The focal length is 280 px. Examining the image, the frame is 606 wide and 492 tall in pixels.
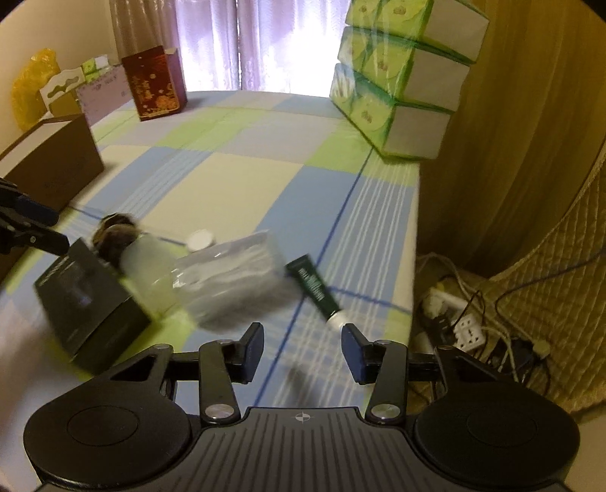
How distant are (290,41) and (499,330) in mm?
1496

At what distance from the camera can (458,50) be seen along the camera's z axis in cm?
23.7

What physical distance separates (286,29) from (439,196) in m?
1.169

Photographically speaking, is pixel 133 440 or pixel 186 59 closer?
pixel 133 440

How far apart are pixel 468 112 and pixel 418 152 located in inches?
11.02

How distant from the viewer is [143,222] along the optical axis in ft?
1.030

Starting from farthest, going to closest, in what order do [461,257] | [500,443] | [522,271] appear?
[461,257], [522,271], [500,443]

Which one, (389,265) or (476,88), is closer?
(389,265)

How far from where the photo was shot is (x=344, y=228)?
29.4 centimetres

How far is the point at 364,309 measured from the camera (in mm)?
235

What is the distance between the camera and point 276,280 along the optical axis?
0.227 metres

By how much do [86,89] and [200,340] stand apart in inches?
54.19

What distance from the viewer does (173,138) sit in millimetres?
452

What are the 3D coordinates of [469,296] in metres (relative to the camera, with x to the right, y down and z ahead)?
(0.414, 0.087, 0.583)

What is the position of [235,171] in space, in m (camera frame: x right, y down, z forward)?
(-0.085, -0.121, 0.369)

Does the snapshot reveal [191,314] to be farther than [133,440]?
Yes

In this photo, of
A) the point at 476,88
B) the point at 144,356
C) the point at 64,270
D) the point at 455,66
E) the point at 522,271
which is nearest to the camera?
the point at 144,356

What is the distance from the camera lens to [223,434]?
49mm

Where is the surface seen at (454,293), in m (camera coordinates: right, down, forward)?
(0.374, 0.080, 0.595)

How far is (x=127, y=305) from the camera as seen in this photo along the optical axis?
0.650 ft

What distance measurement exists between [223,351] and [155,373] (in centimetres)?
2.7

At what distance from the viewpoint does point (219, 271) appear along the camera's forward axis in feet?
0.678

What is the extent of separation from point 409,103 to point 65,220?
0.527 metres
